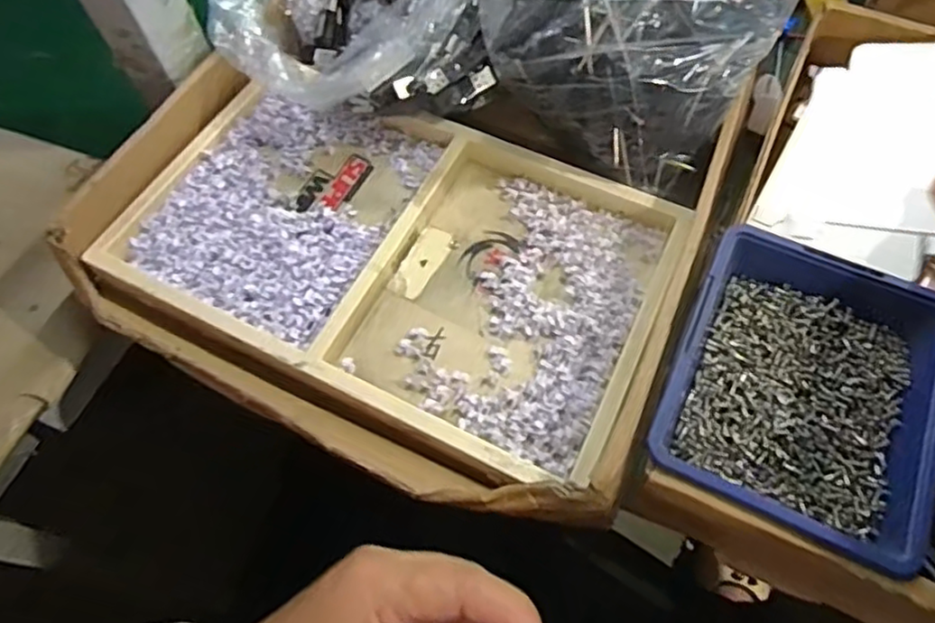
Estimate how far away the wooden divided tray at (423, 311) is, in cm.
41.1
